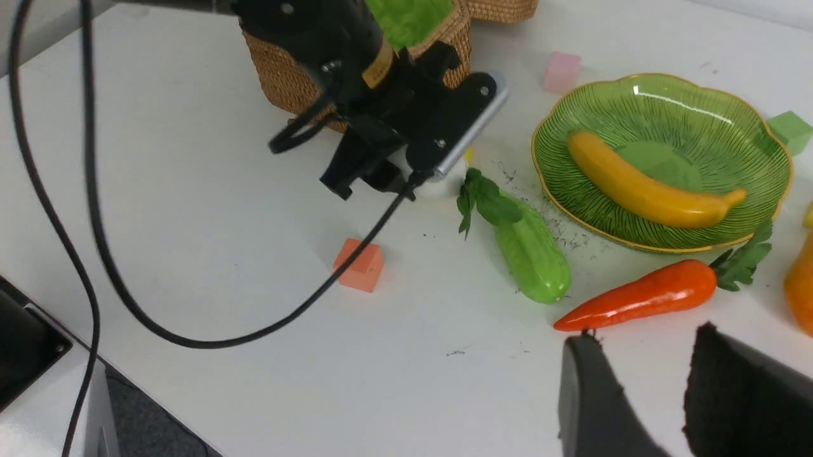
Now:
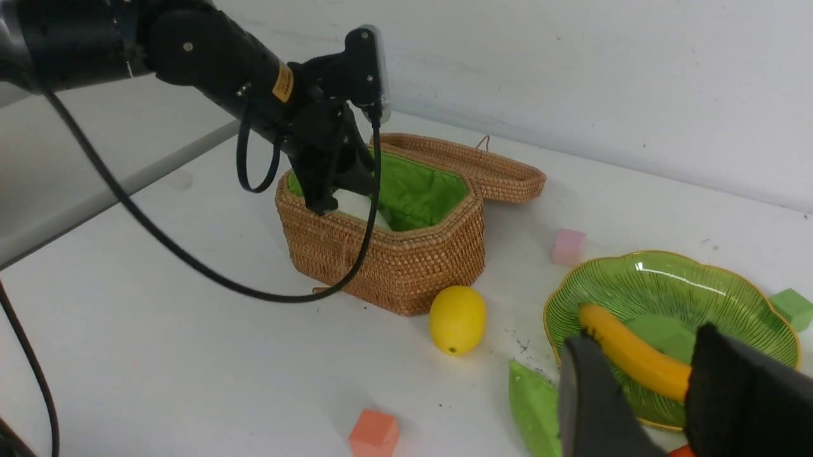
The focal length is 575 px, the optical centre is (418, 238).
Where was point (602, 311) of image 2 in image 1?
[592, 139]
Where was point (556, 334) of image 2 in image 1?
[544, 163]
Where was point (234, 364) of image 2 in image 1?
[211, 200]
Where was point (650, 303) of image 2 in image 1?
[642, 129]
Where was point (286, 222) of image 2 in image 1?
[253, 46]
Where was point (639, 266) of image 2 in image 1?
[634, 90]
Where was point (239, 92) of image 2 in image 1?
moved
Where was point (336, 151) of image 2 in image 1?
moved
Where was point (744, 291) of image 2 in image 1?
[742, 114]
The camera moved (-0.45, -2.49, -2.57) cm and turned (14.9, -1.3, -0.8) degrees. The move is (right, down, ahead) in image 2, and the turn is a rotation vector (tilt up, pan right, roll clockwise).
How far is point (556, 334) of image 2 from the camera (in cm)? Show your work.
Match in image 1: (544, 163)
Lens distortion: small
Without the rotation = (544, 163) rotated by (-14.9, 1.3, 0.8) degrees = (558, 315)
Parallax in y = 315 - 334 = -19 px
Pixels from centre = 315 - 238 = 77 px
Depth = (focal length * move down - pixels from centre * move ahead) / parallax = (575 * (-2.49) - 77 * (-2.57)) / (-19) = (-1431.75 - (-197.89)) / (-19) = -1233.86 / (-19) = 64.9 cm
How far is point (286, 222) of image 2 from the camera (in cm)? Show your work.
Match in image 1: (253, 46)
Lens distortion: small
Without the rotation = (253, 46) rotated by (-14.9, 1.3, 0.8) degrees = (276, 201)
Parallax in y = 201 - 222 = -21 px
Pixels from centre = 201 - 238 = -37 px
Depth = (focal length * move down - pixels from centre * move ahead) / parallax = (575 * (-2.49) - (-37) * (-2.57)) / (-21) = (-1431.75 - 95.09) / (-21) = -1526.84 / (-21) = 72.7 cm
